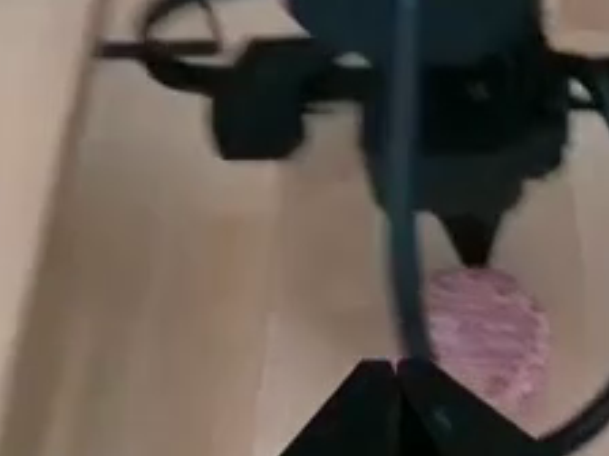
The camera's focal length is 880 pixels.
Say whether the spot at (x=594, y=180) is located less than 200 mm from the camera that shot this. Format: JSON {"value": false}
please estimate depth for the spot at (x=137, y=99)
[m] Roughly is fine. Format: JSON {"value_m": 0.47}
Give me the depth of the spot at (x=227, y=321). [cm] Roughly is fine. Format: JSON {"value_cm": 40}
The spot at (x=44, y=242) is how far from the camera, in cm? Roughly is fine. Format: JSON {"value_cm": 27}
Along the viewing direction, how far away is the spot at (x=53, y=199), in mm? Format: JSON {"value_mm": 274}
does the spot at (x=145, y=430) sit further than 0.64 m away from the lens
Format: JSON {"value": false}
